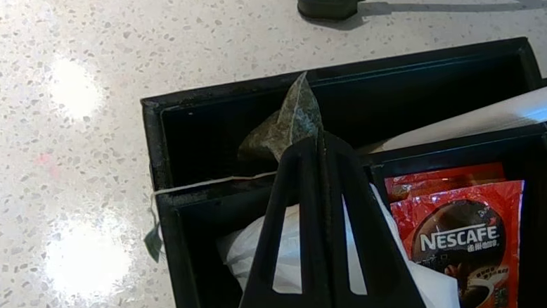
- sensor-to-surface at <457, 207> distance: 20.2 cm
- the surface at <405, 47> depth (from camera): 31.7 cm
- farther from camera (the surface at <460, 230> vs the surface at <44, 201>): the surface at <44, 201>
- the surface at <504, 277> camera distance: 21.1 cm
